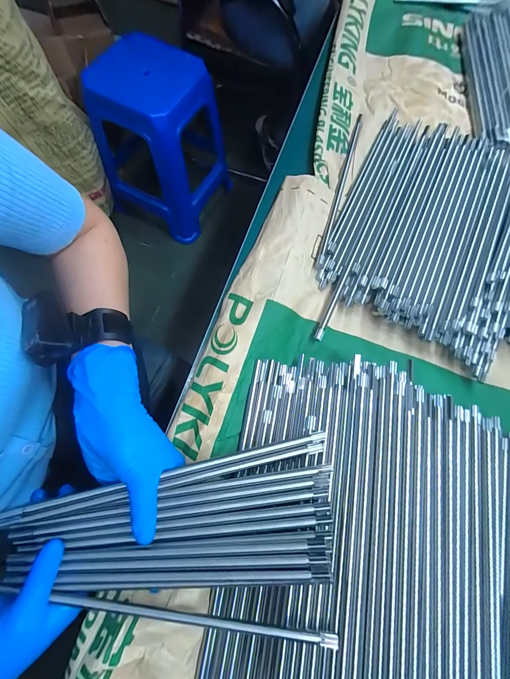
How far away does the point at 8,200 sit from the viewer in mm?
267

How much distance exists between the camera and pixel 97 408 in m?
0.254

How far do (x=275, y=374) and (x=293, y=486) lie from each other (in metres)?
0.110

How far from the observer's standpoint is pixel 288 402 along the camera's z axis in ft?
0.978

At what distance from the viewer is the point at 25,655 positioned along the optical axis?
0.790 feet

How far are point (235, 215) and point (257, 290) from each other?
1.356 meters

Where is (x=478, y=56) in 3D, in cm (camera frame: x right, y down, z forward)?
(36.7, -46.5, 49.6)

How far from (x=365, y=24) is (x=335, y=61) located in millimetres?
120

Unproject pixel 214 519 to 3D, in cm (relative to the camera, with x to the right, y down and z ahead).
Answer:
(-3.3, 14.7, 24.6)

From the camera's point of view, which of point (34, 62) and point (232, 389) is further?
point (34, 62)

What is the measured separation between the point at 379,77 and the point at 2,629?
78.4 cm

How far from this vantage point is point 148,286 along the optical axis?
1.273 m

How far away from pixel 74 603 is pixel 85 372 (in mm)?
188

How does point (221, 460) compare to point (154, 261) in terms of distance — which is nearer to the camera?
point (221, 460)

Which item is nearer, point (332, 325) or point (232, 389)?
point (232, 389)

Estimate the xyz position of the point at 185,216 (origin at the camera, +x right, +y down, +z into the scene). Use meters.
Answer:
(-0.266, -0.468, 1.150)

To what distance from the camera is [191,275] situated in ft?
4.254

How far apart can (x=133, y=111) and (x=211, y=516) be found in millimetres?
1037

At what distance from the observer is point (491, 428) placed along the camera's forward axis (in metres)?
0.309

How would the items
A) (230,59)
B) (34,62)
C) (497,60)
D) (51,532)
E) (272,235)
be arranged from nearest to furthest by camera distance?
1. (51,532)
2. (272,235)
3. (497,60)
4. (34,62)
5. (230,59)

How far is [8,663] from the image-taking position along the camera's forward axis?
23.7cm

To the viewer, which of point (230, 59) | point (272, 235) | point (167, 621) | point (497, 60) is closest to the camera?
point (167, 621)

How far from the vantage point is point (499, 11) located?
20.19 inches
